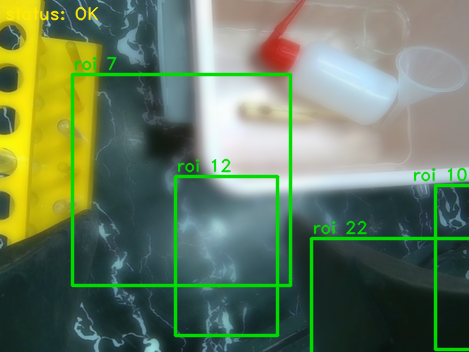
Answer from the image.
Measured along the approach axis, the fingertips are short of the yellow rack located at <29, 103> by 4.5 in.
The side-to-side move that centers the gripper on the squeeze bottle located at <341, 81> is 6.2 in right.
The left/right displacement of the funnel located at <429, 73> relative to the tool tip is 10.1 in right.
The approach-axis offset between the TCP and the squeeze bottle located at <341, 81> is 8.4 in.
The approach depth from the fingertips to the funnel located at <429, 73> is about 8.8 in.
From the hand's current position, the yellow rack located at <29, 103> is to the left.
